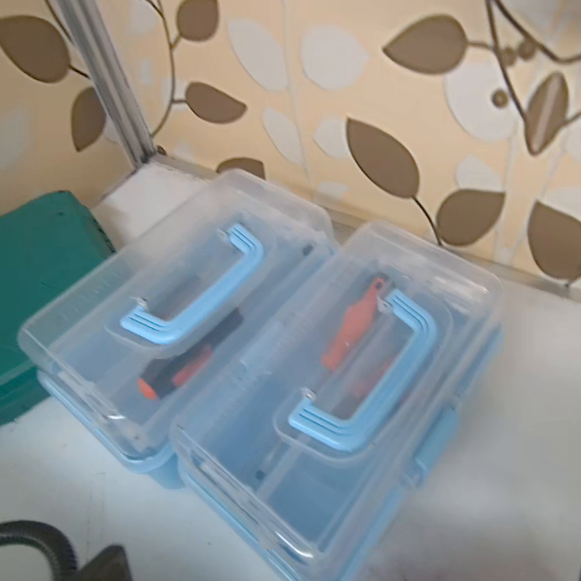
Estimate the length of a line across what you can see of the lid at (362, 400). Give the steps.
Actual size ≈ 14.7 cm
Edge pixels: (275, 317), (415, 451)
Size in the image = √((415 - 275)² + (451 - 317)²) = 194 px
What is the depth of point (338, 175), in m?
0.59
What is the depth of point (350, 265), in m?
0.40
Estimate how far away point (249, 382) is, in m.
0.34
